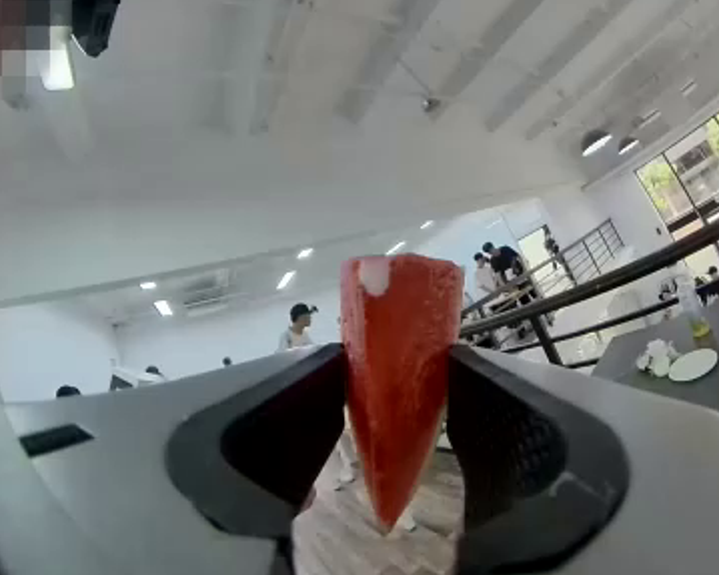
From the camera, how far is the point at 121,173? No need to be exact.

2.2 m

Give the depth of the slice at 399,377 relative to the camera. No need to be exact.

0.1 m

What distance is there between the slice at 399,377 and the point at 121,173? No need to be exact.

3.1 m

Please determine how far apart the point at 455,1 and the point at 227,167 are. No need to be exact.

2.8 m

